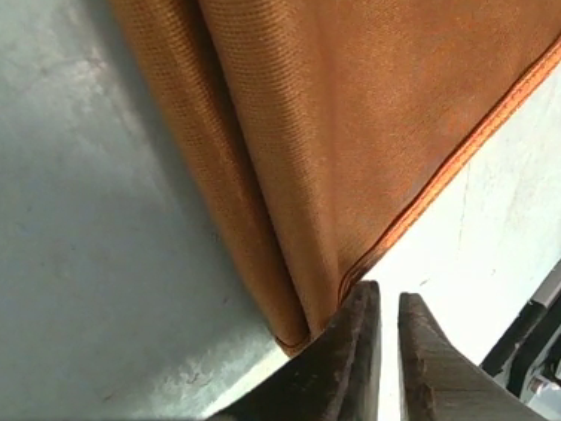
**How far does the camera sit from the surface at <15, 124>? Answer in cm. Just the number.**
7.6

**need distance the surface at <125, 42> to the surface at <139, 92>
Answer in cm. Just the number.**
0.7

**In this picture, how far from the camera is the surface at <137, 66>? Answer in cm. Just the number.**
8.3

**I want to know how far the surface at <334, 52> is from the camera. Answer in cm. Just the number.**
10.6

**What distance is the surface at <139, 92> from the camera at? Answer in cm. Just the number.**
8.6

